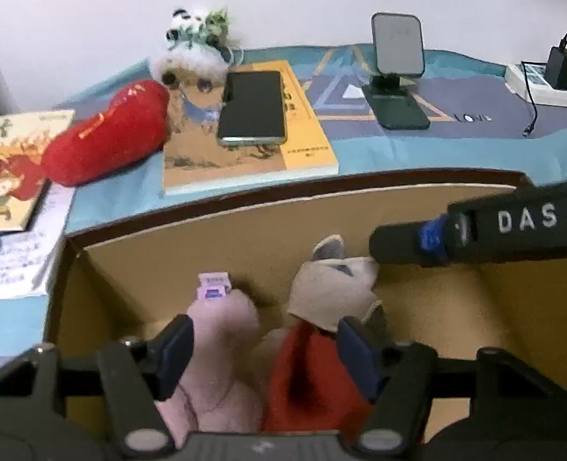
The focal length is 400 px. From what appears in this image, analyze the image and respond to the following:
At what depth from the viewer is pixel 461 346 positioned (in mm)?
281

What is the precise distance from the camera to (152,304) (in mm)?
270

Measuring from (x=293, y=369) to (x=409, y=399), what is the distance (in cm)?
13.1

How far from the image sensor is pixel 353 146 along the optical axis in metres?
0.441

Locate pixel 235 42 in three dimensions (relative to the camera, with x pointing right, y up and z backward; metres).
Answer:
(-0.067, 0.270, -0.528)

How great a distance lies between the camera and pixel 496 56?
57.1 centimetres

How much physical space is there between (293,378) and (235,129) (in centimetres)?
30.2

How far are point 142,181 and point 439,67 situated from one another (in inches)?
19.20

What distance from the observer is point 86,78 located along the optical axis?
0.523 metres

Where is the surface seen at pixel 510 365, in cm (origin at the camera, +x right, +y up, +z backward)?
(5.6, -3.3, -8.2)

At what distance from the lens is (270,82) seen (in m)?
0.503

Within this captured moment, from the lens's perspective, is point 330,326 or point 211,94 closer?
point 330,326

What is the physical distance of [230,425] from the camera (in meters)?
0.188

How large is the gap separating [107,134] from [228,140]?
13.1cm

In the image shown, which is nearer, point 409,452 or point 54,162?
point 409,452

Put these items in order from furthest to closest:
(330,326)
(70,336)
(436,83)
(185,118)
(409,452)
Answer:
(436,83) → (185,118) → (330,326) → (70,336) → (409,452)

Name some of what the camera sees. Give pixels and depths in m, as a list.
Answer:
- yellow book (307, 149): 0.419 m
- pink plush (221, 353): 0.204 m
- red chili plush (109, 133): 0.384 m
- panda plush (197, 42): 0.462 m
- phone stand (396, 74): 0.462 m
- grey-beige plush (329, 294): 0.240 m

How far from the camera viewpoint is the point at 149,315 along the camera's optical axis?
27.8 centimetres
